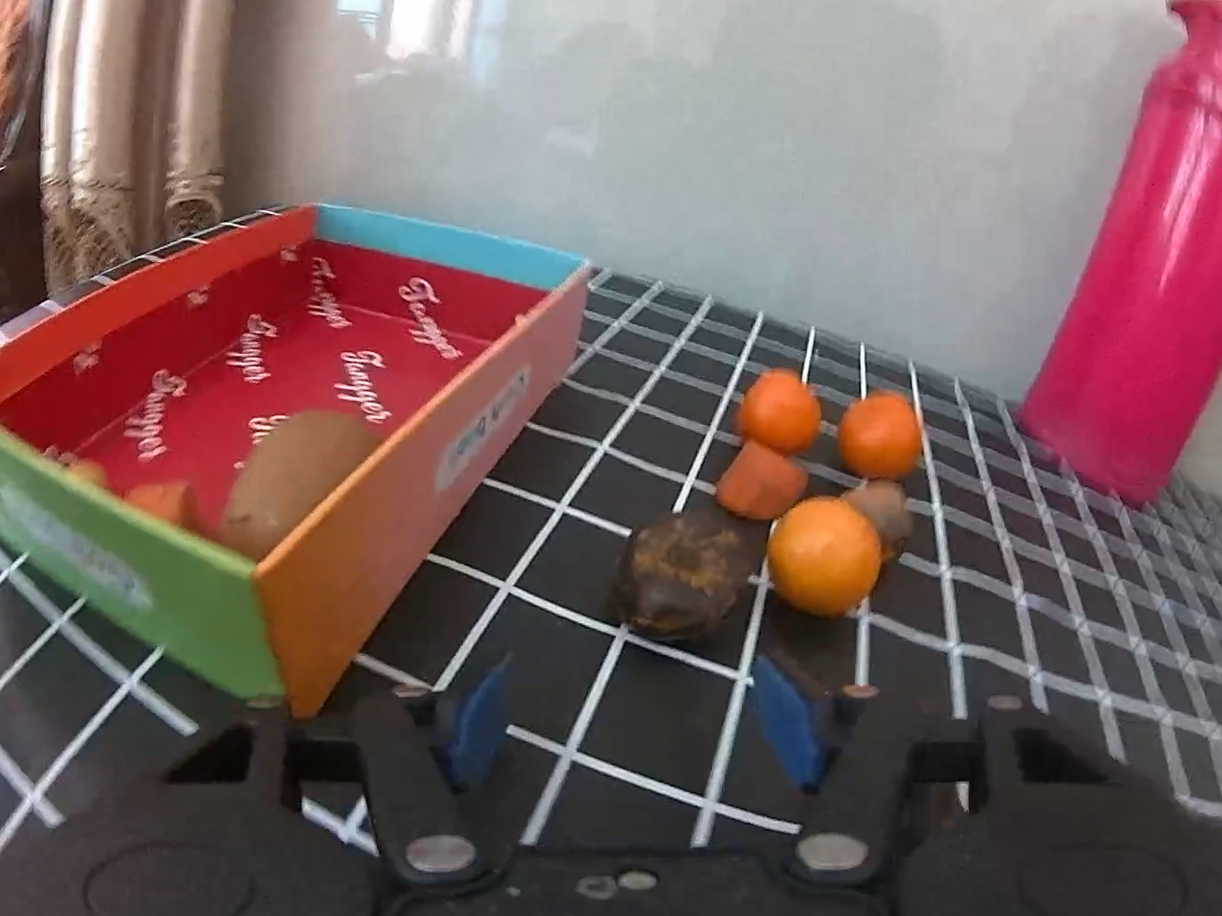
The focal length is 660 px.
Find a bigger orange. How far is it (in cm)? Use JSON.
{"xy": [825, 553], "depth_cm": 20.5}
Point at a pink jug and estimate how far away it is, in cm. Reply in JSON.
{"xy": [1152, 324], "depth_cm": 32.7}
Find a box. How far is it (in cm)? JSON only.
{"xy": [420, 328], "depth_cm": 33.3}
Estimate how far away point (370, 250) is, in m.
0.320
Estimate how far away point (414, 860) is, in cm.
5.4
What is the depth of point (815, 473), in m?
0.306
